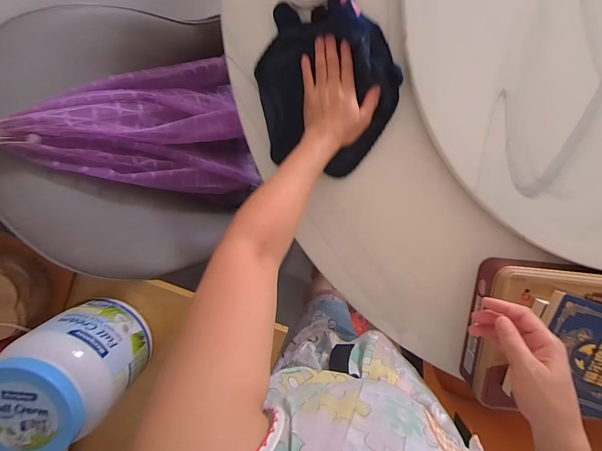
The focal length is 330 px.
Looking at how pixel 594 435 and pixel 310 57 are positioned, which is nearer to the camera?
pixel 310 57

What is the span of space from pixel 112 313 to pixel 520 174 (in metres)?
0.612

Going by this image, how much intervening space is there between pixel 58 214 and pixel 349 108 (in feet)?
1.395

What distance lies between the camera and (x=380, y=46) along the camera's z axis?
0.459 m

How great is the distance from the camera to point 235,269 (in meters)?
0.321

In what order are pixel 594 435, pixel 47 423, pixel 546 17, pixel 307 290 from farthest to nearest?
pixel 307 290 → pixel 594 435 → pixel 546 17 → pixel 47 423

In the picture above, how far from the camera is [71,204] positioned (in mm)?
462

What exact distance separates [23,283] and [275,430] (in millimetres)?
478

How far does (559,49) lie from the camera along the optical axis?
0.423 meters

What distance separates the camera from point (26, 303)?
1.582 ft

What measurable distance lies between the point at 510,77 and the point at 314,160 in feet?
0.966

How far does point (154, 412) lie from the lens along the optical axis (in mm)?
223

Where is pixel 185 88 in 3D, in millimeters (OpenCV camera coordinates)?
(-218, -260, 611)

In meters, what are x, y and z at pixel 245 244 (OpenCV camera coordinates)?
(-0.059, 0.019, 0.350)

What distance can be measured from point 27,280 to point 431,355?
0.640m

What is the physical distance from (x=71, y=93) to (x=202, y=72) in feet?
0.809

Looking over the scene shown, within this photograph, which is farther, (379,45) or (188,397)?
(379,45)

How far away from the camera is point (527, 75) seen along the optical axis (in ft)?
1.420

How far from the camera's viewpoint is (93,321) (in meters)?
0.439

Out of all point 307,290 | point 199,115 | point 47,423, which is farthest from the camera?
point 307,290

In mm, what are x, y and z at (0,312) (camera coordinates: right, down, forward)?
(-425, 122, 476)

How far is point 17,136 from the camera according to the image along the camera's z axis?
37.7 centimetres

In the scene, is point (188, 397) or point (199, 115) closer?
point (188, 397)
